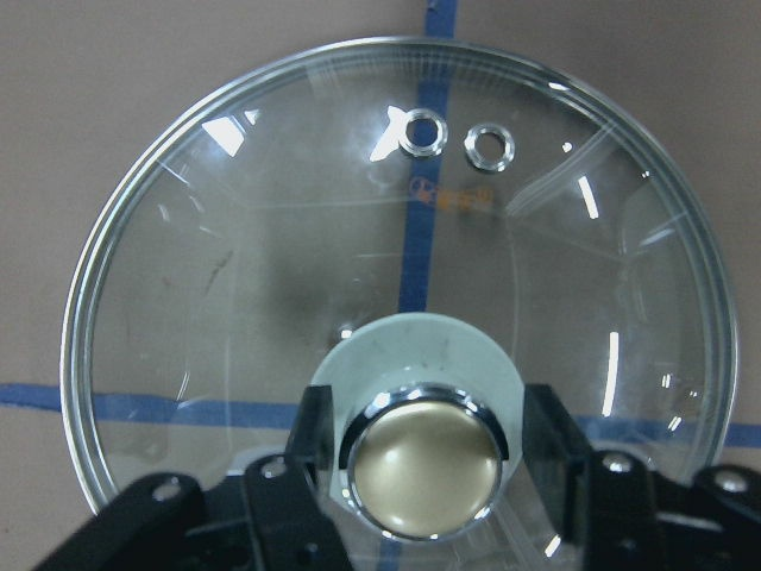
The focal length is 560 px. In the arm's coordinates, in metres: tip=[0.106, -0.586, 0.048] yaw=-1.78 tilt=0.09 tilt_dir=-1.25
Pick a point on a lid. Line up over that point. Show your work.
Lid: at (363, 181)
Going straight down, the gripper lands at: (430, 418)
Offset right in the picture ≈ -0.017 m
Offset up in the picture ≈ 0.068 m
Picture right, in the arm's axes = (cos(yaw), sin(yaw)) = (cos(-1.78), sin(-1.78)) = (-0.208, -0.978)
Picture up, in the arm's axes = (-sin(yaw), cos(yaw)) = (0.978, -0.208)
Move = offset right · picture right + offset up · picture up = -0.017 · (-0.208, -0.978) + 0.068 · (0.978, -0.208) = (0.070, 0.002) m
Goal = tip + move = (0.106, -0.586) + (0.070, 0.002) = (0.176, -0.584) m
Distance to move = √(0.070² + 0.002²) = 0.070 m
Already lined up (within 0.02 m)? 0.070 ≥ 0.02, so no
